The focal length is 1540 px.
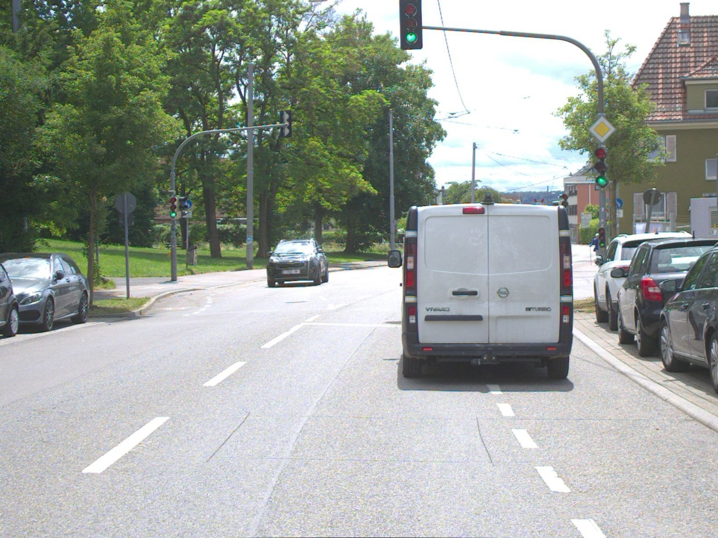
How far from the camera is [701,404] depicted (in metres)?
14.3

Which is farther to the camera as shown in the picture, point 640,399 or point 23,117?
point 23,117

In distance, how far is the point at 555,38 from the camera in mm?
31553

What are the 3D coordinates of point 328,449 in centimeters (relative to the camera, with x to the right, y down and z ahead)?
(-22, 132, 1126)

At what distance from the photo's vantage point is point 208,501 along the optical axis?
8986mm

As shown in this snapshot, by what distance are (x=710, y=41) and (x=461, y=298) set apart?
210 feet

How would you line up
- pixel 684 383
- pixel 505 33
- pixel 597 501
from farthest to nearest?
pixel 505 33
pixel 684 383
pixel 597 501

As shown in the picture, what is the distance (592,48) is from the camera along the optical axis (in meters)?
31.5

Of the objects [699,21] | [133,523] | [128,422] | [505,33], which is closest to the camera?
[133,523]

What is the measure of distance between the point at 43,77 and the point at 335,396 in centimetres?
2226

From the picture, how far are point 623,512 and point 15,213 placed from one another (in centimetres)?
3276

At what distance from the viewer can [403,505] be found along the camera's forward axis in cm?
904

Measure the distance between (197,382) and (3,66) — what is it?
65.3 feet

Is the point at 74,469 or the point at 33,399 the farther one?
the point at 33,399

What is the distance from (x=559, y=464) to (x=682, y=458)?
935mm

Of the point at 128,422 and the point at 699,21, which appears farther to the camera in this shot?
the point at 699,21

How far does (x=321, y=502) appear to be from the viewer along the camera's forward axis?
359 inches

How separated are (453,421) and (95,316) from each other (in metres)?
19.2

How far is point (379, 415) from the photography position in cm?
1350

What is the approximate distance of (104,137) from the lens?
1339 inches

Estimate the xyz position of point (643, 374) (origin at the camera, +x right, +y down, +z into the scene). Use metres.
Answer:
(3.27, 1.21, 17.73)

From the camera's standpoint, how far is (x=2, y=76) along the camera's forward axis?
34241 mm

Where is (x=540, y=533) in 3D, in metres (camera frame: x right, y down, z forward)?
(0.96, 1.40, 8.20)
